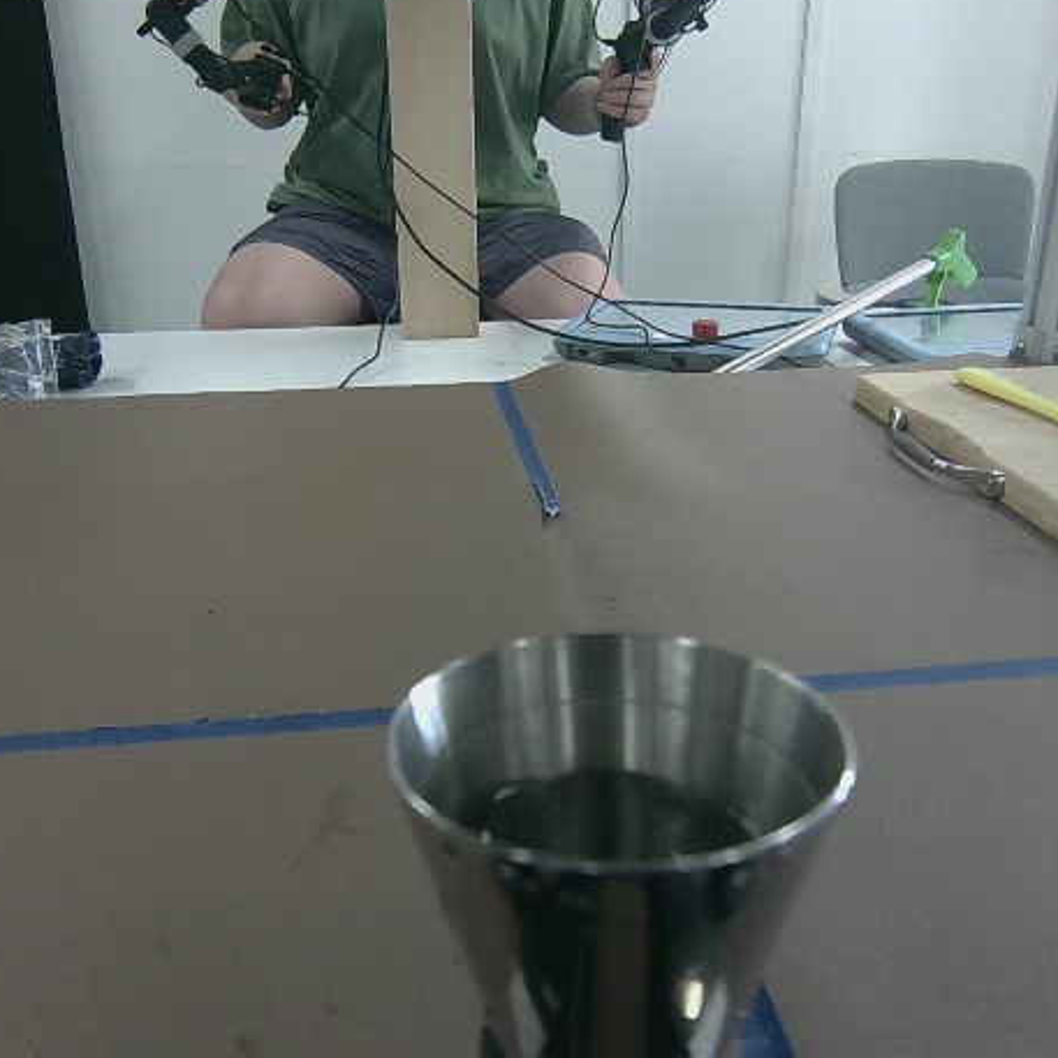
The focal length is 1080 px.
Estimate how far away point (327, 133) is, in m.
1.59
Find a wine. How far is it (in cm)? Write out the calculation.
Position in the image: (614, 813)
Edges: (478, 816), (735, 816)
Span in pixels = 735 − 478 = 257 px
Physical span ≈ 4.9 cm
Depth = focal length × physical span / span in pixels = 1080 × 4.9 / 257 = 20.6 cm
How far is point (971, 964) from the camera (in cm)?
24.4
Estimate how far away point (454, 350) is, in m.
1.26
